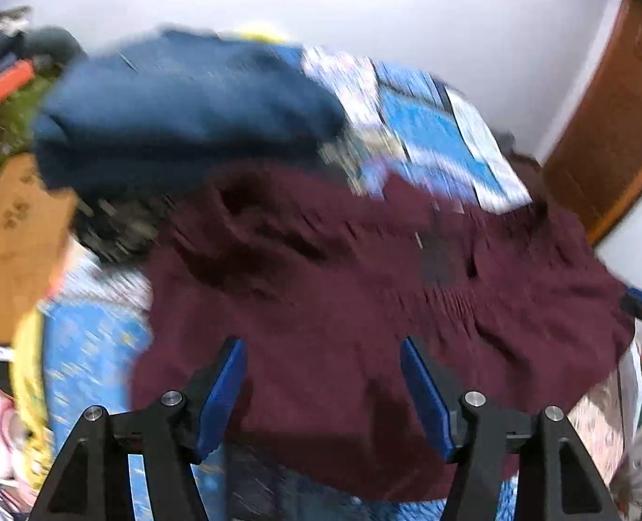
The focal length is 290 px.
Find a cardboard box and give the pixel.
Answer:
(6, 251)

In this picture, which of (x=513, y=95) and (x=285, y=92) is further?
(x=513, y=95)

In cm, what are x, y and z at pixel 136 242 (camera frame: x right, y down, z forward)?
(-15.4, -1.6, 20.6)

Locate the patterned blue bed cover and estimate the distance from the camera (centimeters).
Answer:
(432,124), 55.3 centimeters

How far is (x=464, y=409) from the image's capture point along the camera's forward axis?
6.7 centimetres

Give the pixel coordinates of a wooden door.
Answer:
[620, 119]

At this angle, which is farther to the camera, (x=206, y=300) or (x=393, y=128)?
(x=393, y=128)

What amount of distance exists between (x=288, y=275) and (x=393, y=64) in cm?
66.6

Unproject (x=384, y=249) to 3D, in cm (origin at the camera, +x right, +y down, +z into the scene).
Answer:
(5.1, -0.9, 23.0)

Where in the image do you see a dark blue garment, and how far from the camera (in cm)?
(181, 110), 13.9 cm

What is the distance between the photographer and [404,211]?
9.69 inches

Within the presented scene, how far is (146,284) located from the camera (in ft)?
0.740

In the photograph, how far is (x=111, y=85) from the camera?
0.385 ft

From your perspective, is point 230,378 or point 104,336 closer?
point 230,378

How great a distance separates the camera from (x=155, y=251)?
213 millimetres

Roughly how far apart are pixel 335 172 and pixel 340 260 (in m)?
0.154

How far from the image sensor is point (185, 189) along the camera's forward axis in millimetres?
177

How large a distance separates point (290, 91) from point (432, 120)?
515 millimetres

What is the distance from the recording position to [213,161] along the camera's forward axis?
6.67 inches

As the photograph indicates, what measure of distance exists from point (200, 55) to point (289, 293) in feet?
0.767

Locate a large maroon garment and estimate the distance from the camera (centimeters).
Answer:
(346, 293), 20.7 centimeters

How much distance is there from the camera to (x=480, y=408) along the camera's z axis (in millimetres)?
65
